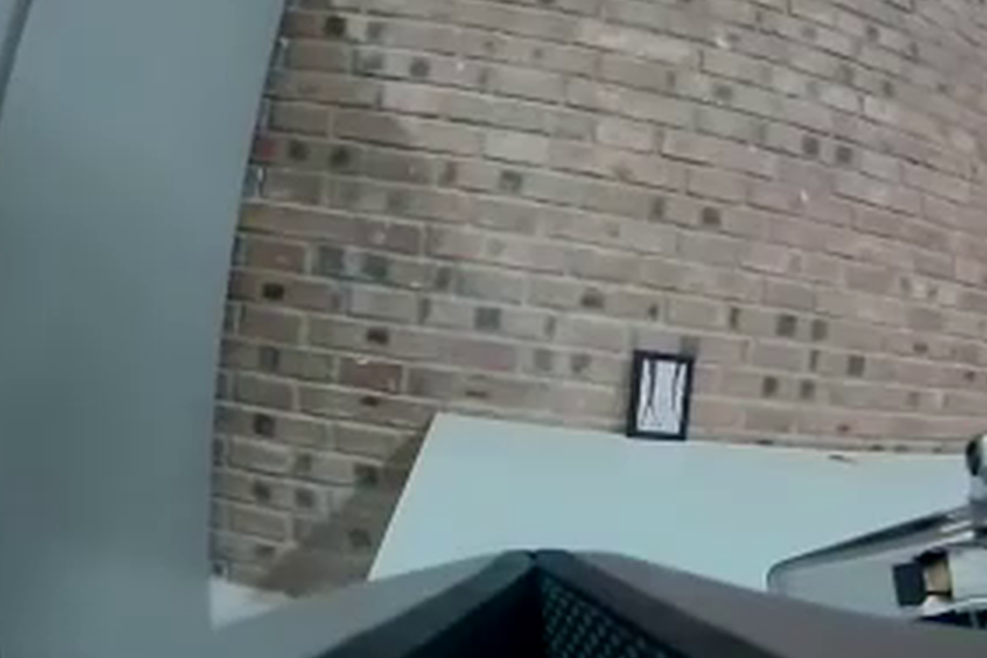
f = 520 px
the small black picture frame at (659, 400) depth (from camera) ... 0.873 m
